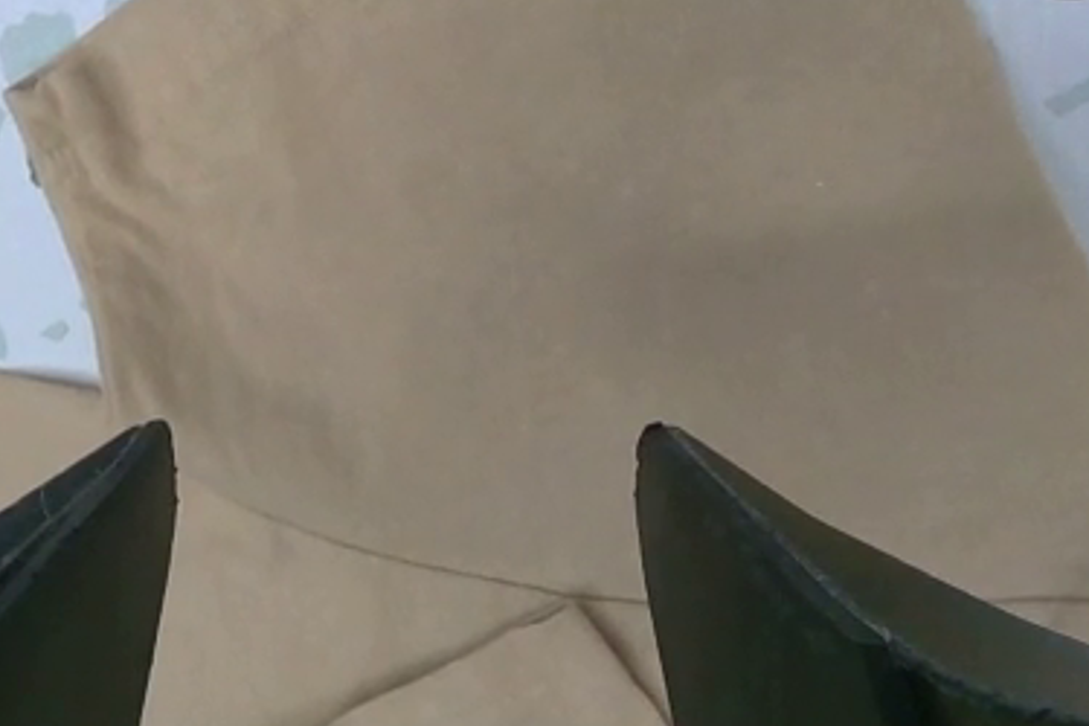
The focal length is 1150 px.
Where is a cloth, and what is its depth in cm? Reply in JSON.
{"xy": [579, 117], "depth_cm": 21.7}
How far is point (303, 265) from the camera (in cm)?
24.6
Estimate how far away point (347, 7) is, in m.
0.227
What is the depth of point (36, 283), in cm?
27.2
